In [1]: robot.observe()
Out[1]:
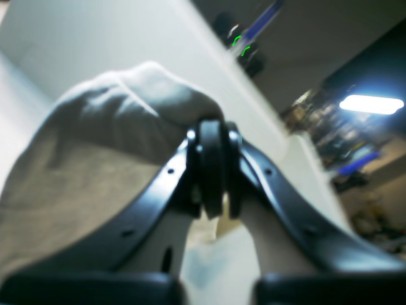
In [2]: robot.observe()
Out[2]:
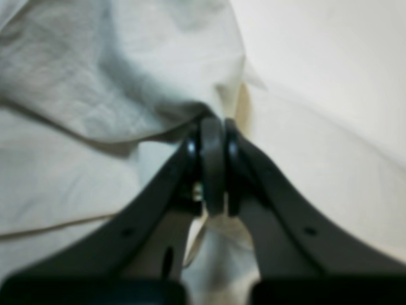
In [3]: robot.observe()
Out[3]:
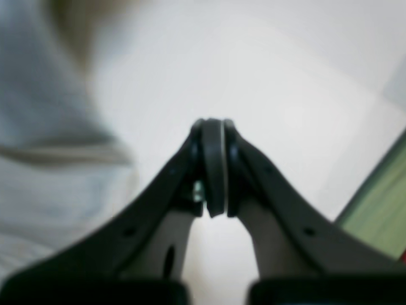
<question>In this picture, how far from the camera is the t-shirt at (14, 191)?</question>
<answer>~14.3 centimeters</answer>
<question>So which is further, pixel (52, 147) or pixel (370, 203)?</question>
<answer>Pixel (370, 203)</answer>
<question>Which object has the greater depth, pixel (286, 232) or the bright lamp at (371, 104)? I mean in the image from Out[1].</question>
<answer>The bright lamp at (371, 104)</answer>
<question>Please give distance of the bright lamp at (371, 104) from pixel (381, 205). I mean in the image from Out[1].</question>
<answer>~275.4 centimeters</answer>
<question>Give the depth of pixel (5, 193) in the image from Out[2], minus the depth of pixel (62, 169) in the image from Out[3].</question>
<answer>3.9 centimeters</answer>
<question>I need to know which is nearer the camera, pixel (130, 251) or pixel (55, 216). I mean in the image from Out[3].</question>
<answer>Pixel (130, 251)</answer>
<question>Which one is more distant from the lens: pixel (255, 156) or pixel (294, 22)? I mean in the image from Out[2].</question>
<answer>Pixel (294, 22)</answer>
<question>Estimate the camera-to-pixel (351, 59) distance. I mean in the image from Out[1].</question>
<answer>~193.2 centimeters</answer>
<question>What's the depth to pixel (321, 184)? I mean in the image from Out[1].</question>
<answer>~45.9 centimeters</answer>
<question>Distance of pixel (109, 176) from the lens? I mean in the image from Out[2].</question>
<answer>~18.9 centimeters</answer>
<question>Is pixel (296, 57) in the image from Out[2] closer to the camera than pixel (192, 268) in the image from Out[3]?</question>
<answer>Yes</answer>
